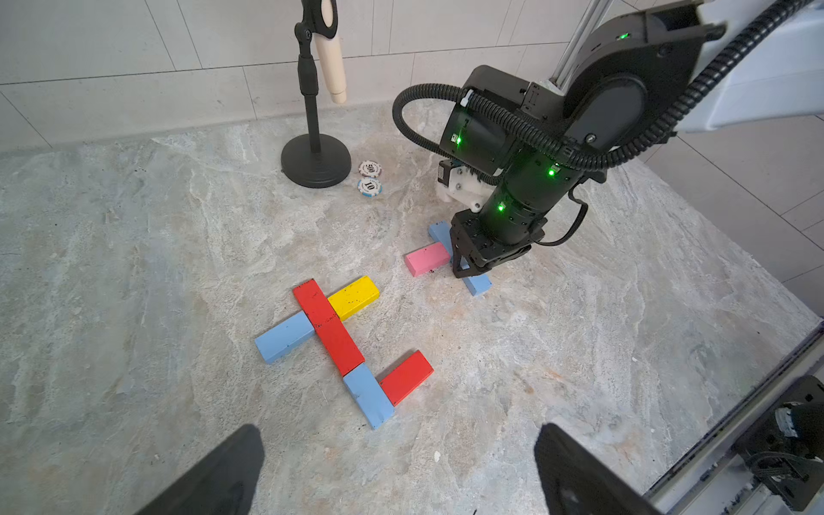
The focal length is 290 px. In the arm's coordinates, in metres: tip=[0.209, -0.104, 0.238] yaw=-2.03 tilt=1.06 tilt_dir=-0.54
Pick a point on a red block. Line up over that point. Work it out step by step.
Red block: pixel (406, 377)
Spot straight below the gripper: (366, 459)
Error right in the image ≈ 0.040 m
Error up in the image ≈ 0.073 m
Image right, in the arm's axes = (cos(yaw), sin(yaw)) = (cos(-2.03), sin(-2.03)) = (-0.443, -0.896)
Image up, in the arm's axes = (-sin(yaw), cos(yaw)) = (0.896, -0.443)
Move = error right · image right + error up · image up = 0.040 · (-0.443, -0.896) + 0.073 · (0.896, -0.443) = (0.048, -0.068) m
Goal = tip + move = (0.209, -0.104) + (0.048, -0.068) = (0.257, -0.172) m
Length of the move = √(0.048² + (-0.068)²) = 0.083 m
Lined up already (within 0.02 m)? 0.083 ≥ 0.02, so no
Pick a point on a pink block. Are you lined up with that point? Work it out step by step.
Pink block: pixel (425, 259)
Spot straight below the gripper: (366, 459)
Error right in the image ≈ 0.069 m
Error up in the image ≈ 0.224 m
Image right, in the arm's axes = (cos(yaw), sin(yaw)) = (cos(-2.03), sin(-2.03)) = (-0.443, -0.896)
Image up, in the arm's axes = (-sin(yaw), cos(yaw)) = (0.896, -0.443)
Move = error right · image right + error up · image up = 0.069 · (-0.443, -0.896) + 0.224 · (0.896, -0.443) = (0.170, -0.161) m
Goal = tip + move = (0.209, -0.104) + (0.170, -0.161) = (0.379, -0.265) m
Length of the move = √(0.170² + (-0.161)²) = 0.234 m
Lined up (within 0.02 m)? 0.234 ≥ 0.02, so no
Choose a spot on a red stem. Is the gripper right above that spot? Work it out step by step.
Red stem: pixel (327, 327)
Spot straight below the gripper: (366, 459)
Error right in the image ≈ -0.055 m
Error up in the image ≈ 0.122 m
Image right, in the arm's axes = (cos(yaw), sin(yaw)) = (cos(-2.03), sin(-2.03)) = (-0.443, -0.896)
Image up, in the arm's axes = (-sin(yaw), cos(yaw)) = (0.896, -0.443)
Move = error right · image right + error up · image up = -0.055 · (-0.443, -0.896) + 0.122 · (0.896, -0.443) = (0.134, -0.005) m
Goal = tip + move = (0.209, -0.104) + (0.134, -0.005) = (0.343, -0.109) m
Length of the move = √(0.134² + (-0.005)²) = 0.134 m
Lined up (within 0.02 m)? 0.134 ≥ 0.02, so no
